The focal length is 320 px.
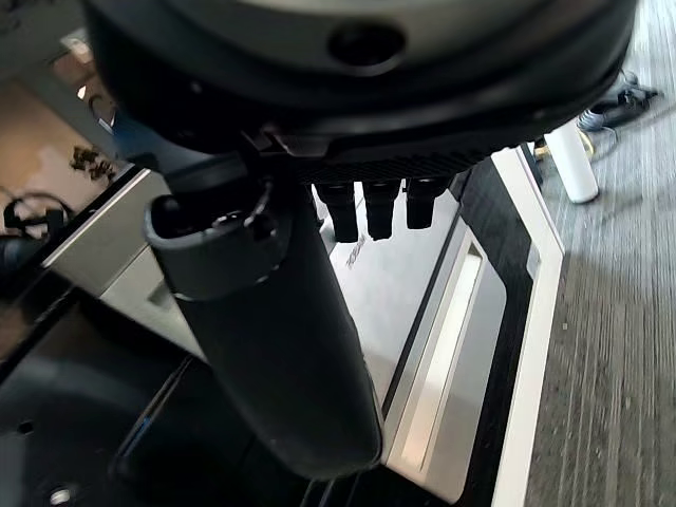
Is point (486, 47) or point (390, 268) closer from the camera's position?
point (486, 47)

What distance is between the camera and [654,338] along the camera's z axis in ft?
1.640

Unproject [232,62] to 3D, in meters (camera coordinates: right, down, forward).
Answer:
(-0.014, -0.027, 0.043)

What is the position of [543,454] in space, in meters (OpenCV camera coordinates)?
(0.318, 0.293, 0.489)

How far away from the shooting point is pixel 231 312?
0.060 m

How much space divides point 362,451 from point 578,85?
0.289ft

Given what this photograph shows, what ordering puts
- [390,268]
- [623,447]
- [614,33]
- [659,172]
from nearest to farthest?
1. [614,33]
2. [390,268]
3. [623,447]
4. [659,172]

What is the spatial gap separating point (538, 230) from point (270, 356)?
0.645 m

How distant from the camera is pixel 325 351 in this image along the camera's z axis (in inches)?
2.70

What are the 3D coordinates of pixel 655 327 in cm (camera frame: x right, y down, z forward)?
(51.3, 10.2, 50.7)

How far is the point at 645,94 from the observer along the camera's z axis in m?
0.795

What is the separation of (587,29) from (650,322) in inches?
27.12

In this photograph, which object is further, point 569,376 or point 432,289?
point 569,376

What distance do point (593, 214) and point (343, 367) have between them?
861mm

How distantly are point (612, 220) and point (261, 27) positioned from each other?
0.864 meters

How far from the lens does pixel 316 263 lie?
66 millimetres

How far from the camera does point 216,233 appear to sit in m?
0.054

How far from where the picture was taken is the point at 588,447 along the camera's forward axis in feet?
1.556

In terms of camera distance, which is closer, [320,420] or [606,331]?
[320,420]

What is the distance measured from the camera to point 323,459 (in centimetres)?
8.1

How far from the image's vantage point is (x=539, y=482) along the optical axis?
467 mm

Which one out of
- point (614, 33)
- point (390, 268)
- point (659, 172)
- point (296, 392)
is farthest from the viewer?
point (659, 172)
